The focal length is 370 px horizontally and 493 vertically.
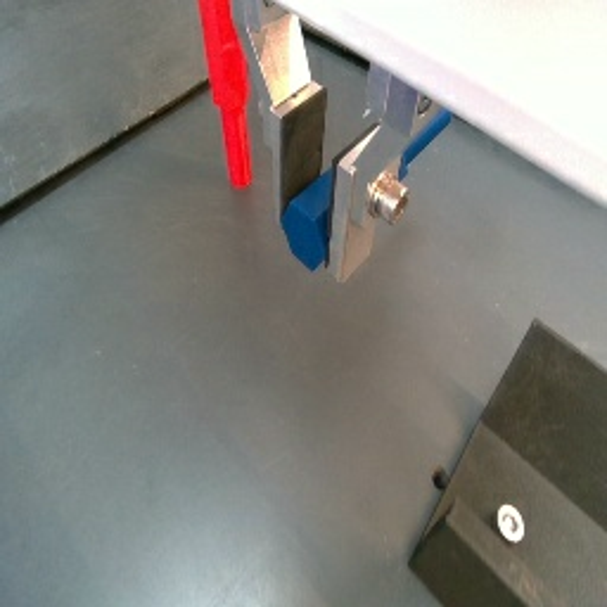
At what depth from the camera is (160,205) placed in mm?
244

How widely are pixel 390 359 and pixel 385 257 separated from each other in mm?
53

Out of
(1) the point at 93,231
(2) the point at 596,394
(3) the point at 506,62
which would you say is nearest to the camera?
(3) the point at 506,62

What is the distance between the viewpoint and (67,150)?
252 mm

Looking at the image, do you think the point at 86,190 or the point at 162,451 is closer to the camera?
the point at 162,451

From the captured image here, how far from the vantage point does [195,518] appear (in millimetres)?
152

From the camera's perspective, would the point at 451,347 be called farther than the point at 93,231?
No

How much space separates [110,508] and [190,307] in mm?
83

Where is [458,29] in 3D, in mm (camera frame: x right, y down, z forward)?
(28, -36, 64)

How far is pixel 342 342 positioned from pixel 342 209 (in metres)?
0.08

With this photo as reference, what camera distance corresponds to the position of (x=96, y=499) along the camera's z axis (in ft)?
0.51

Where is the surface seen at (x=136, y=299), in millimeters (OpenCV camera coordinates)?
(-89, -3, 207)

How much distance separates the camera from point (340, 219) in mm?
130

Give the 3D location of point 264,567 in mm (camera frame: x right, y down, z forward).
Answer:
(-12, 76, 144)

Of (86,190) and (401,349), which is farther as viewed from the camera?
(86,190)

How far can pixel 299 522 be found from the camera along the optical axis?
15.1 cm

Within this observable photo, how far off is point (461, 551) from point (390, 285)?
0.12m

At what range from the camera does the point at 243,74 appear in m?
0.21

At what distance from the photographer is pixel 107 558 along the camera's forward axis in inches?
5.72

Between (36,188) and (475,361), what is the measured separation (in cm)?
28.9

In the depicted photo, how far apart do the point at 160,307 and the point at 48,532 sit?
9.1 centimetres

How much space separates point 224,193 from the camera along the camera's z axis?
0.25 m

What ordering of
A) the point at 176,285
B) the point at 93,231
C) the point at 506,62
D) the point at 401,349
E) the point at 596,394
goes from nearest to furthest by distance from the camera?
1. the point at 506,62
2. the point at 596,394
3. the point at 401,349
4. the point at 176,285
5. the point at 93,231
